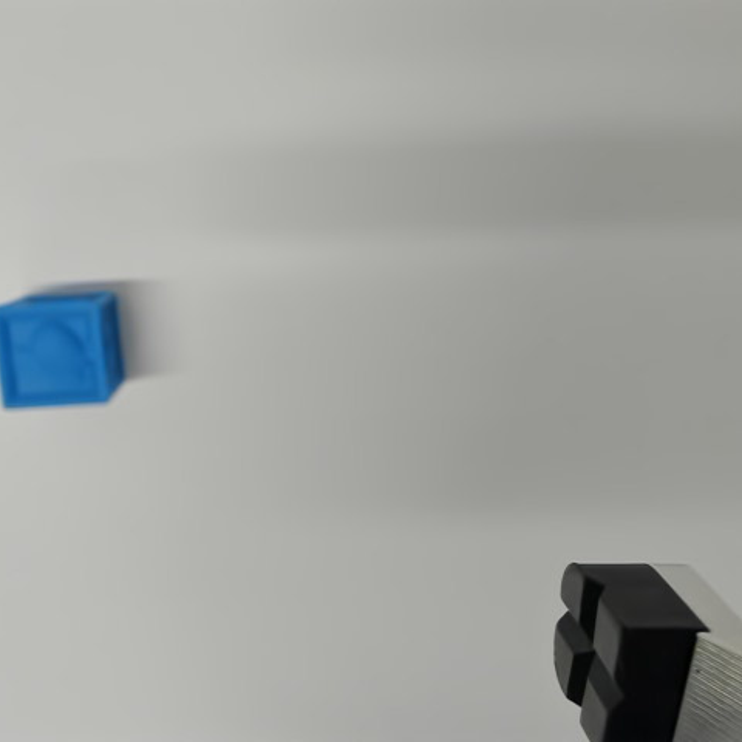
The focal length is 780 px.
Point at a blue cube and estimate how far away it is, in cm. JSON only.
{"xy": [59, 356], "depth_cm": 40.0}
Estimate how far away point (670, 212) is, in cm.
43.6
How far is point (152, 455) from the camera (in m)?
0.46
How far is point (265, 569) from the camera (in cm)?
47.5
